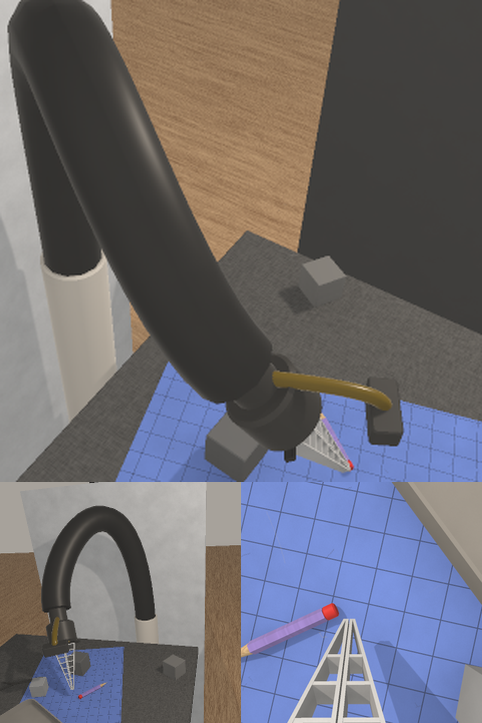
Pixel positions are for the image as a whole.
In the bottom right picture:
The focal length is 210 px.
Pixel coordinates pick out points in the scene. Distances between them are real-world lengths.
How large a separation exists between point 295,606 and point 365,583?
53 millimetres

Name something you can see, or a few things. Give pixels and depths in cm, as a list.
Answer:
- pencil (286, 631): 14.3 cm

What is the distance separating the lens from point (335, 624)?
0.150 m

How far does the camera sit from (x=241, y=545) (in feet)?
0.516

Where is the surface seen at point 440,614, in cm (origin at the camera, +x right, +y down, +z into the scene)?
(5.6, 0.9, 14.5)

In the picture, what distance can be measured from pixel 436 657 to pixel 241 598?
0.147 m

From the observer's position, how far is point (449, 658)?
0.470 ft

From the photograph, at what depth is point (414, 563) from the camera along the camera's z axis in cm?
14.7

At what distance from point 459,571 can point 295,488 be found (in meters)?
0.132

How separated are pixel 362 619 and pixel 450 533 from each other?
0.262 feet

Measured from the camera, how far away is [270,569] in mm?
155

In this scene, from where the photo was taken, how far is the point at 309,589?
0.500ft

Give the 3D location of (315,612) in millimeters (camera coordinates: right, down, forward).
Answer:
(-31, 7, 144)

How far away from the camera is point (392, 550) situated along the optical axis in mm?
148

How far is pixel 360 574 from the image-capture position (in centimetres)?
15.0
